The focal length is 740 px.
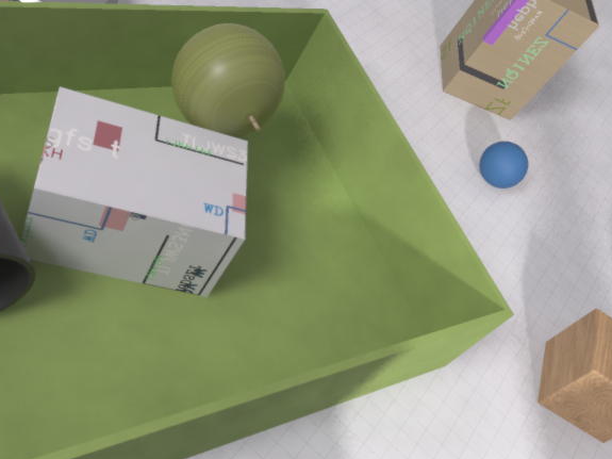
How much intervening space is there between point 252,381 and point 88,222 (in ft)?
0.432

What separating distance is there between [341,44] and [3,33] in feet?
0.748

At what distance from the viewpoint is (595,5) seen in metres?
0.944

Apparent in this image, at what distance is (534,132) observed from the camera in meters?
0.716

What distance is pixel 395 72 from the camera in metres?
0.673

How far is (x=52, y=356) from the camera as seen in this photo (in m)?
0.388

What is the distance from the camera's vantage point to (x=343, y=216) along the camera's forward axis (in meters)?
0.538

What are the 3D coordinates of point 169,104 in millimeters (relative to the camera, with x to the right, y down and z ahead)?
(-97, -89, 526)

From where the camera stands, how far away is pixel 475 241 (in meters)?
0.590

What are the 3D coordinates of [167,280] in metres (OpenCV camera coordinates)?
(-0.081, 0.030, 0.433)

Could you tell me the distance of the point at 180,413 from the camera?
0.323m

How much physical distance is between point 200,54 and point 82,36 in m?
0.092

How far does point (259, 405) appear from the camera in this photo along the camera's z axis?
1.172ft

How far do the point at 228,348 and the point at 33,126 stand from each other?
188 millimetres

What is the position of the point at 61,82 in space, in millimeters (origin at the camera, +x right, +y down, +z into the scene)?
(-161, -96, 484)

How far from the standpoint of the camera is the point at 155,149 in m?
0.409
